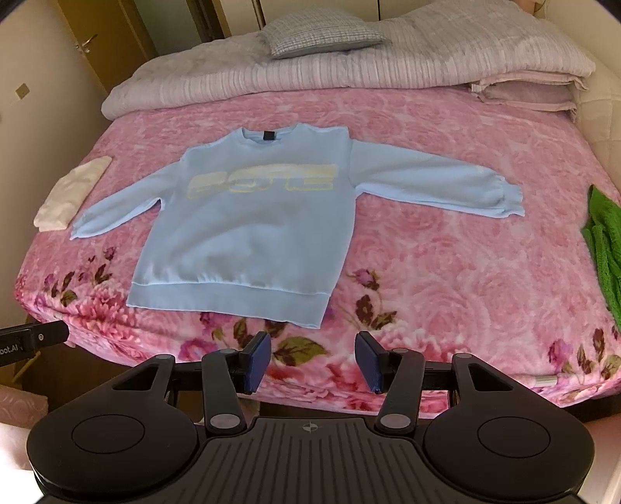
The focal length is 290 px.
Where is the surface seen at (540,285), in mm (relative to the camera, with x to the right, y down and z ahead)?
(430, 30, 412)

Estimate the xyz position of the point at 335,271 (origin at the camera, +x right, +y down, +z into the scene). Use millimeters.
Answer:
(45, 2, 486)

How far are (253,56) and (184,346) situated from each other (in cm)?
98.2

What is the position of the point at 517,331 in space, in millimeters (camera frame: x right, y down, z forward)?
(350, 103, 386)

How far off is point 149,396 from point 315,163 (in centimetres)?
64.6

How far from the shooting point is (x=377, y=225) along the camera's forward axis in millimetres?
534

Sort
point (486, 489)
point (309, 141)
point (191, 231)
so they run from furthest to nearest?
1. point (309, 141)
2. point (191, 231)
3. point (486, 489)

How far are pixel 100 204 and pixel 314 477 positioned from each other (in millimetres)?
969

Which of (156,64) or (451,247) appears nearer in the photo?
(451,247)

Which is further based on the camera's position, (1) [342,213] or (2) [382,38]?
(2) [382,38]

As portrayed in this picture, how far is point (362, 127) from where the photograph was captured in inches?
27.30

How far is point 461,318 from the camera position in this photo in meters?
0.416

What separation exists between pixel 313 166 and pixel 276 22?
2.523 ft

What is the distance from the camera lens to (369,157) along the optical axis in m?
0.625

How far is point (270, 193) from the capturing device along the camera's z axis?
24.10 inches

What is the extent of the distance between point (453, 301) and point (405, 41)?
0.936 meters

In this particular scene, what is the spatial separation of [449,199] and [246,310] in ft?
1.465

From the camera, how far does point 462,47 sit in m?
0.583

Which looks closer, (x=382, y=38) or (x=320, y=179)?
(x=320, y=179)

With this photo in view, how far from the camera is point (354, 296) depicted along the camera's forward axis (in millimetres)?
468

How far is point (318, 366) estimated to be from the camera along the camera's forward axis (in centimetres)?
42.3

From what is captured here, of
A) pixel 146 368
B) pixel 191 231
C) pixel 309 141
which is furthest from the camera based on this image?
pixel 309 141

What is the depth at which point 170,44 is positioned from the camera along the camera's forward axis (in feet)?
6.665
